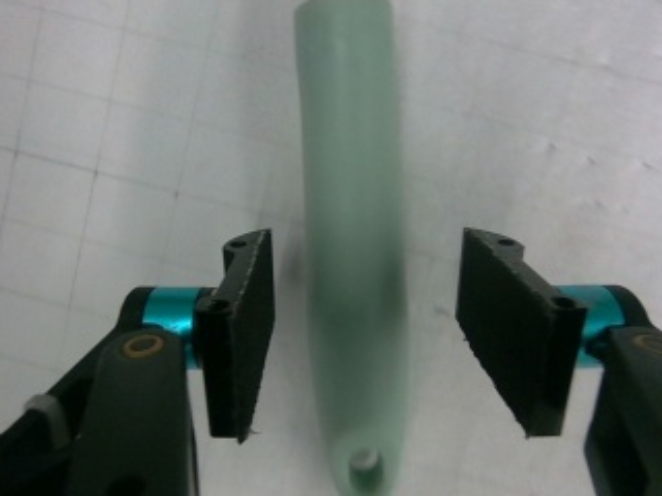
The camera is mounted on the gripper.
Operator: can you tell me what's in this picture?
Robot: a long pale green handle with a hole near its end lies on a white surface marked with faint lines, between two black gripper fingers.
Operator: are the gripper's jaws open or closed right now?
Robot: open
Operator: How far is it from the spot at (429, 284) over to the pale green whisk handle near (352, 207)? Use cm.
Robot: approx. 3.6 centimeters
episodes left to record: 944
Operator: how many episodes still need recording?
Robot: there are 944 episodes left to record.
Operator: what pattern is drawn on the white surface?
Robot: thin grid lines
